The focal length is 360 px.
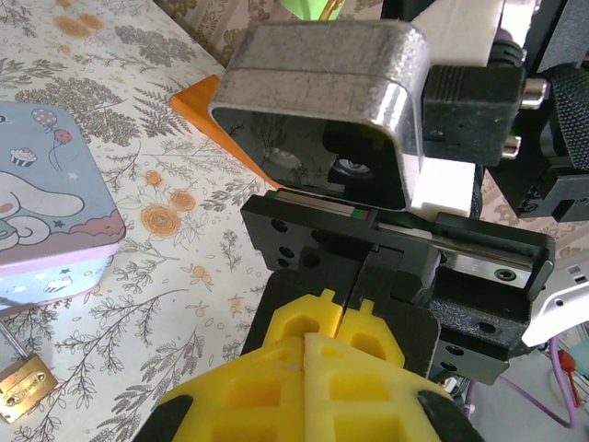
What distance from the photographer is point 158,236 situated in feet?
1.144

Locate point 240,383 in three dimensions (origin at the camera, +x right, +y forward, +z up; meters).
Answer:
(-0.011, 0.072, -0.032)

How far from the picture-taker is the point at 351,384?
0.072m

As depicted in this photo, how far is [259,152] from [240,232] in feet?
1.094

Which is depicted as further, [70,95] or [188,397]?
[70,95]

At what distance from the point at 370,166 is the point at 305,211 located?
51mm

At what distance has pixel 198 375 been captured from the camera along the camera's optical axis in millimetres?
291

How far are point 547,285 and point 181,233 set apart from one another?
352 mm

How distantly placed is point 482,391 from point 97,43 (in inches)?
27.92

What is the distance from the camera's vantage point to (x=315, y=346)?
0.083 m

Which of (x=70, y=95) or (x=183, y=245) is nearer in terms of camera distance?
(x=183, y=245)

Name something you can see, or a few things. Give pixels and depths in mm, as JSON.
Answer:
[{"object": "small brass padlock", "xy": [20, 388], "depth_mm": 210}, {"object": "pale blue tin", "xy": [46, 203], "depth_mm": 223}]

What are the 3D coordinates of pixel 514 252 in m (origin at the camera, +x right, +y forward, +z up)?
(0.066, 0.108, -0.009)

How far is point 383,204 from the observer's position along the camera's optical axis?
0.096 m

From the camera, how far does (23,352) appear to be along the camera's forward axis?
234mm

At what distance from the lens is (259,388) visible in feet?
0.238

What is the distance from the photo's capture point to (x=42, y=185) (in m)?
0.228

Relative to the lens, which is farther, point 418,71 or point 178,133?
point 178,133
